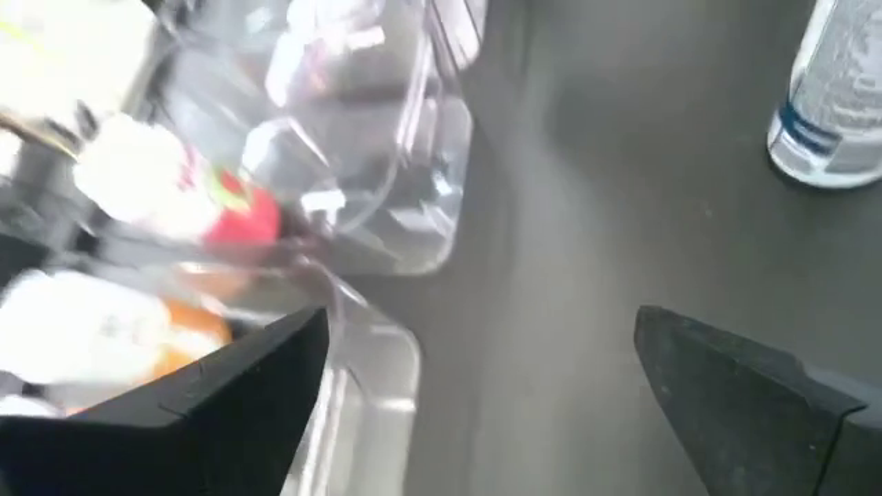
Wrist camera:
Input: Tell me how to nudge the arm so it's aiming right at the banded can at pixel x=827, y=97. Measure in centimetres. Leave out the unit. Count left and up as positive.
Output: (-14.5, 5.3)
Input: What is the projected distance from the fingertips to the banded can at pixel x=827, y=97 along the approach direction? Measure in centimetres. Leave out the unit.
Output: 9.4
